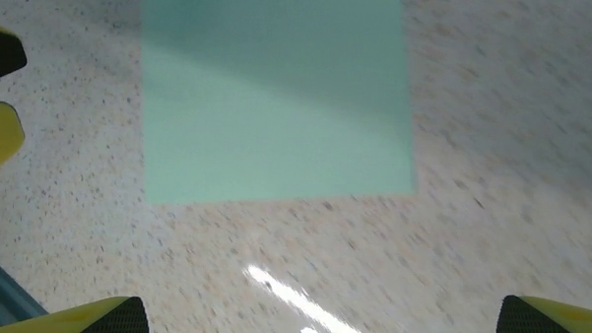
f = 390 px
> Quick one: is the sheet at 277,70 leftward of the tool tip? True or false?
true
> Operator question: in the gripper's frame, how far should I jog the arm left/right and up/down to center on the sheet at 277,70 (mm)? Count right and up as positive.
-26, 24
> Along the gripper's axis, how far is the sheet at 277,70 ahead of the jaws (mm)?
168
